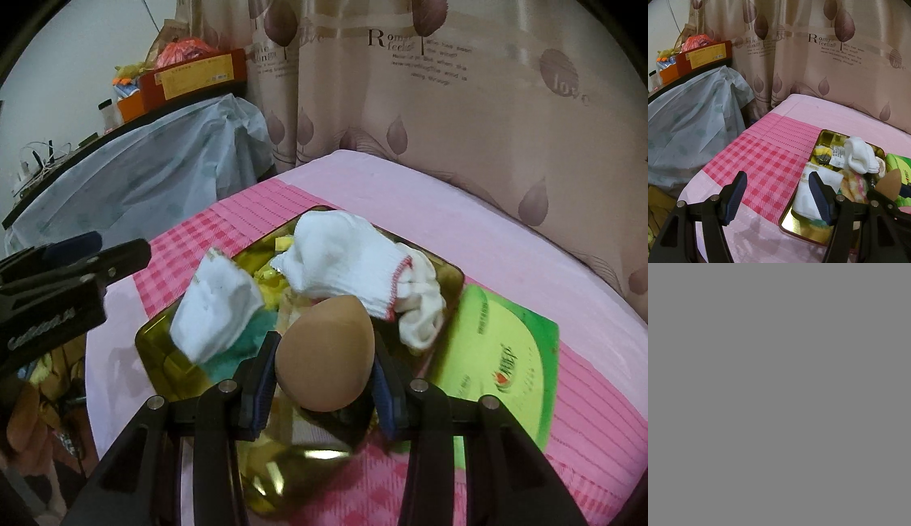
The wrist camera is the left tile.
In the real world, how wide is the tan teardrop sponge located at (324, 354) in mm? 38 mm
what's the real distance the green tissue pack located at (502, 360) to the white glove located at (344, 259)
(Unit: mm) 122 mm
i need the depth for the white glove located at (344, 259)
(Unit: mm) 156 mm
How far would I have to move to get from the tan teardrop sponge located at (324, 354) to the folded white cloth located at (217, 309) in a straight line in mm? 108 mm
